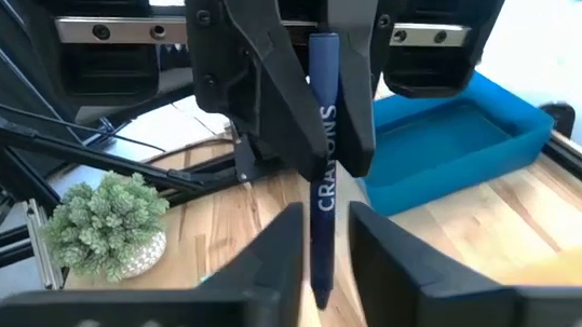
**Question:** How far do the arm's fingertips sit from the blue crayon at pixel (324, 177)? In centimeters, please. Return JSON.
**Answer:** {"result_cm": 1.7}

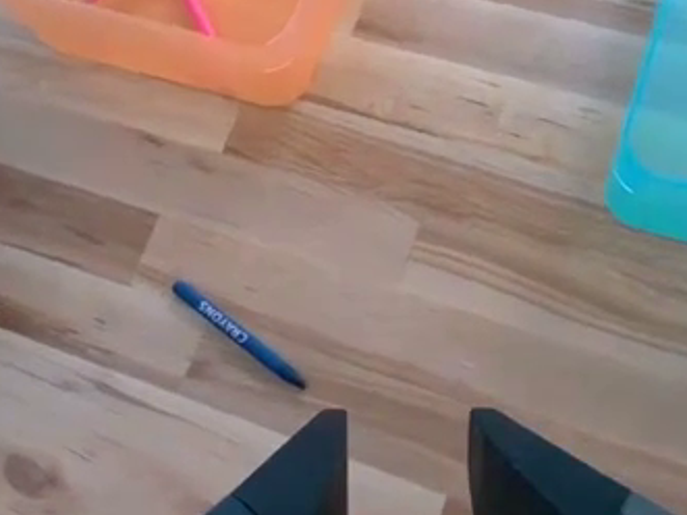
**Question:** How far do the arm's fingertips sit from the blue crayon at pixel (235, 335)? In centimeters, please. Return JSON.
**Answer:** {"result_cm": 24.6}

